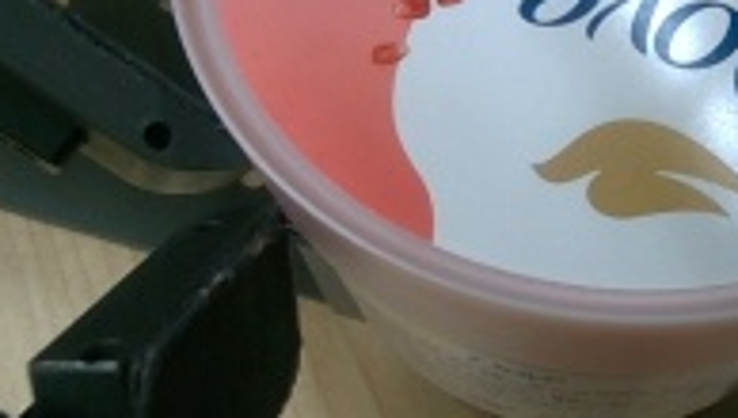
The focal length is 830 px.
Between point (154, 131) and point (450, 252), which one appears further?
point (154, 131)

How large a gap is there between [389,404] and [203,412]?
11.6 centimetres

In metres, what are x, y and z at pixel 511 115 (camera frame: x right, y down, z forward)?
(0.012, -0.008, 0.068)

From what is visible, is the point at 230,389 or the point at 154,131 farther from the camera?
the point at 154,131

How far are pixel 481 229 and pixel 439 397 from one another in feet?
0.413

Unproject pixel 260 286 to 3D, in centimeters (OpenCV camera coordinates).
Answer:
(-1.0, 0.8, 8.4)

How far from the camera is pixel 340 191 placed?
68 millimetres

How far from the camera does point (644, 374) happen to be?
7.3 centimetres

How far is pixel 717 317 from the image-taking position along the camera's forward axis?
0.188ft

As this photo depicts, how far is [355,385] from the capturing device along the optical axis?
187 mm

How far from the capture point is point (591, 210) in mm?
63

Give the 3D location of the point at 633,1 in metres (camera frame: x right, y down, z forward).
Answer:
(0.023, -0.018, 0.070)

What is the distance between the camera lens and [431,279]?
64 mm

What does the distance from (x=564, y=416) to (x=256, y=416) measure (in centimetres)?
3.5

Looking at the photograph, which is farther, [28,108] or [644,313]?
[28,108]

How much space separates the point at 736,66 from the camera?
65mm

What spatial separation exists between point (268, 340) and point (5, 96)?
46 mm

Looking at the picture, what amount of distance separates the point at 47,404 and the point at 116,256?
0.149 metres

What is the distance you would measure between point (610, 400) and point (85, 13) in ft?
0.658

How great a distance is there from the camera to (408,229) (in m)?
0.065

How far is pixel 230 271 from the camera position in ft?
0.255
